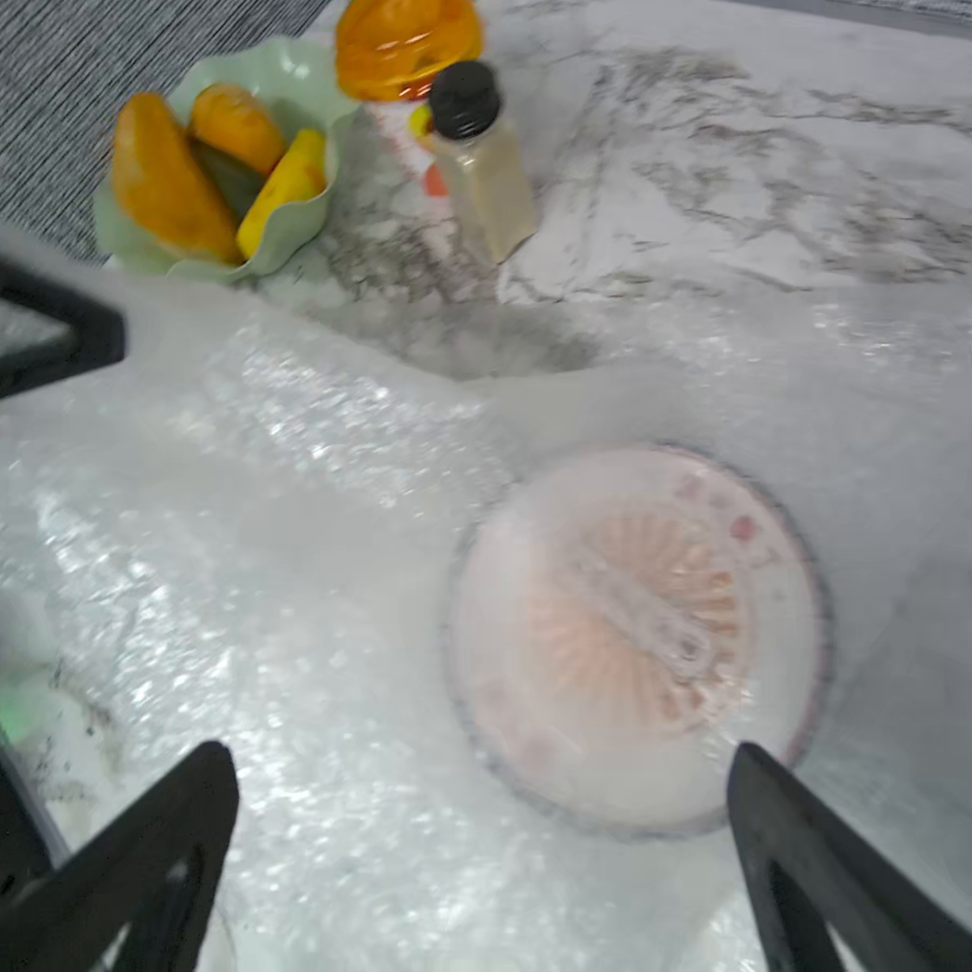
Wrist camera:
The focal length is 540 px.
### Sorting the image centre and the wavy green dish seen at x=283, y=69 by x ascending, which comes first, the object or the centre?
the object

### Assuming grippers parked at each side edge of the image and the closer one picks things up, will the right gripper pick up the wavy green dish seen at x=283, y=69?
no

